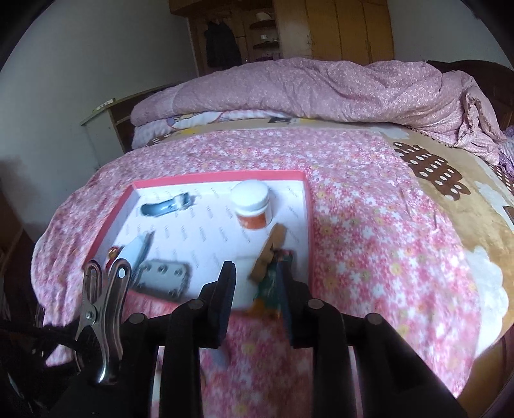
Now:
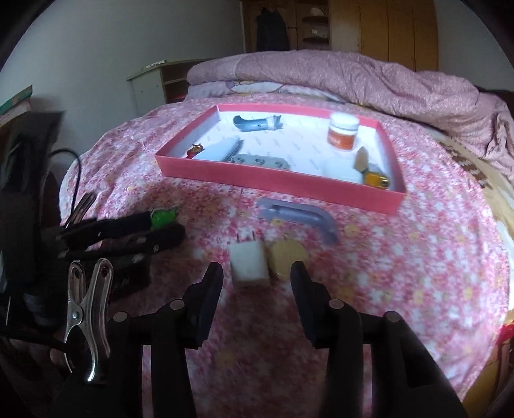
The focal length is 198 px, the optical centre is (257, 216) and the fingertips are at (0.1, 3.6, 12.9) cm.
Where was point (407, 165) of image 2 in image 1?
[342, 228]
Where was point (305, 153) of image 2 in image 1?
[210, 245]
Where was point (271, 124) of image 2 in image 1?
[179, 205]
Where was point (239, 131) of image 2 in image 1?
[153, 217]
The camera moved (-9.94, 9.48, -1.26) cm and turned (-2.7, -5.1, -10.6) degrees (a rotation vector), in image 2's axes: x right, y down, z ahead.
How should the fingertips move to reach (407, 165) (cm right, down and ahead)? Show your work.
Match in image 1: (342, 228)
Lens distortion: too large to triangulate
Depth: about 21.1 cm
Right of the camera: about 20.9 cm
Down from the camera: about -7.1 cm
Offset = (right, down, depth) - fingertips = (20.9, -7.1, 21.1) - (0.1, 3.6, 12.9) = (20.8, -10.7, 8.2) cm
Between the fingers? no
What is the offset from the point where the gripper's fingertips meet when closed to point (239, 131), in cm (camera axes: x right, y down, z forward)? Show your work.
Match in image 1: (153, 217)
Lens distortion: too large to triangulate
Depth: about 29.2 cm
Right of the camera: about -2.8 cm
Down from the camera: about -13.3 cm
Offset = (right, down, depth) - fingertips = (-2.8, -13.3, 29.2) - (0.1, 3.6, 12.9) = (-2.9, -16.9, 16.3) cm
Between the fingers? no
